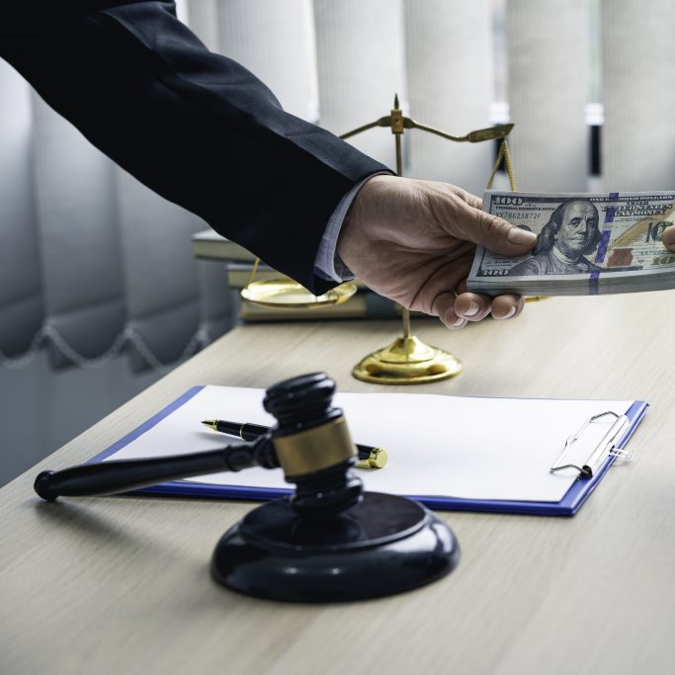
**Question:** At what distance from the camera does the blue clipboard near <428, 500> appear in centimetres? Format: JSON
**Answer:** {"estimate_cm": 105}

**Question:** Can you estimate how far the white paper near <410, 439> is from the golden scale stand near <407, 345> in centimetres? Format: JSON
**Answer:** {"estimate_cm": 20}

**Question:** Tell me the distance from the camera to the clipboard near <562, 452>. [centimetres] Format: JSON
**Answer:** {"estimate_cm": 112}

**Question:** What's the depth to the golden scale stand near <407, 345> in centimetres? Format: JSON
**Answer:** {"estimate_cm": 135}

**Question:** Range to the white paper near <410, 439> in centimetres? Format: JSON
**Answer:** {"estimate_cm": 116}

